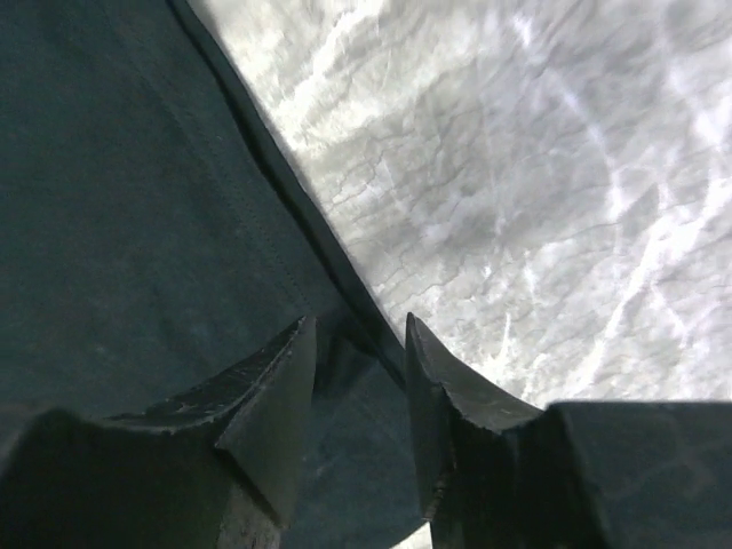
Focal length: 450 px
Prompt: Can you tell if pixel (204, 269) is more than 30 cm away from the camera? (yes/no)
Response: no

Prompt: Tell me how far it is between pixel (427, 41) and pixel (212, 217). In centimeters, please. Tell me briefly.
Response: Best guess: 9.5 cm.

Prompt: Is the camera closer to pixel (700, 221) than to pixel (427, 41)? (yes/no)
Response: no

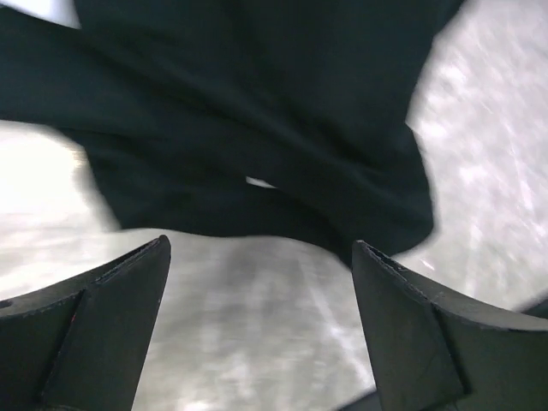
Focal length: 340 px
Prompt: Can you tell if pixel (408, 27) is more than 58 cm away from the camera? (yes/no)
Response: no

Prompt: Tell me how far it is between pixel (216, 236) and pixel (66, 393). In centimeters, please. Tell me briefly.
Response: Best guess: 13.4 cm.

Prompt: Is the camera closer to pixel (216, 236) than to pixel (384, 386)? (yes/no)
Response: no

